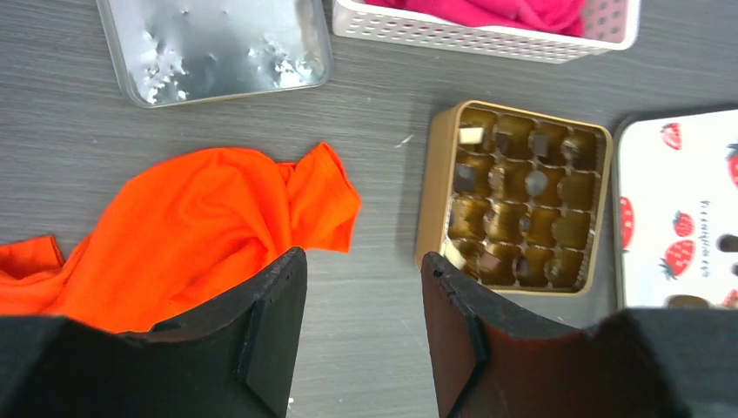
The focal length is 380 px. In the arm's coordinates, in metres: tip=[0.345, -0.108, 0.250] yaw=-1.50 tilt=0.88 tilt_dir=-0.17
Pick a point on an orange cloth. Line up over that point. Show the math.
Orange cloth: at (201, 221)
Spot straight below the gripper: (303, 224)
Offset right in the picture ≈ -0.090 m
Offset up in the picture ≈ 0.004 m
Picture right, in the arm's axes = (cos(yaw), sin(yaw)) = (cos(-1.50), sin(-1.50)) = (0.071, -0.997)
Picture up, in the arm's axes = (-sin(yaw), cos(yaw)) = (0.997, 0.071)
Move = offset right · picture right + offset up · picture up = -0.090 · (0.071, -0.997) + 0.004 · (0.997, 0.071) = (-0.002, 0.090) m
Goal = tip + move = (0.345, -0.108) + (-0.002, 0.090) = (0.343, -0.018) m
Length of the move = √((-0.002)² + 0.090²) = 0.090 m
Lined up already (within 0.02 m)? 0.090 ≥ 0.02, so no
